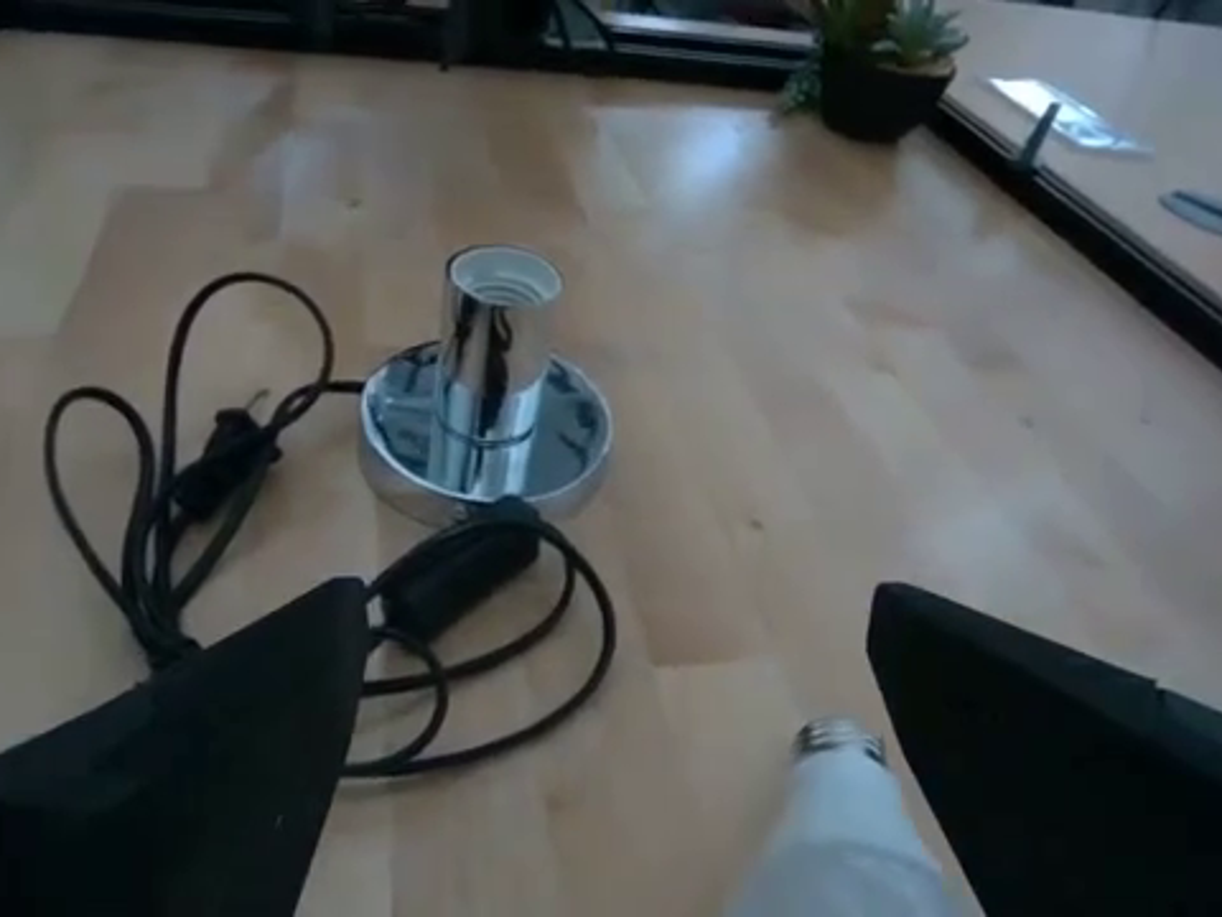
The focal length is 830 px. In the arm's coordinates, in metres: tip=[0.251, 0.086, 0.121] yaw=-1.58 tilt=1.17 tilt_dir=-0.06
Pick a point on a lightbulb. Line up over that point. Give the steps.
Lightbulb: at (841, 829)
Spot straight below the gripper: below the picture
Error right in the picture ≈ 0.087 m
Error up in the picture ≈ 0.027 m
Picture right, in the arm's axes = (cos(yaw), sin(yaw)) = (cos(-1.58), sin(-1.58)) = (-0.009, -1.000)
Picture up, in the arm's axes = (-sin(yaw), cos(yaw)) = (1.000, -0.009)
Move = error right * picture right + error up * picture up = 0.087 * (-0.009, -1.000) + 0.027 * (1.000, -0.009) = (0.026, -0.087) m
Target = tip + move = (0.251, 0.086) + (0.026, -0.087) = (0.277, -0.001) m
Distance to move = sqrt(0.026^2 + (-0.087)^2) = 0.091 m
Already lined up (within 0.02 m)? 0.091 >= 0.02, so no
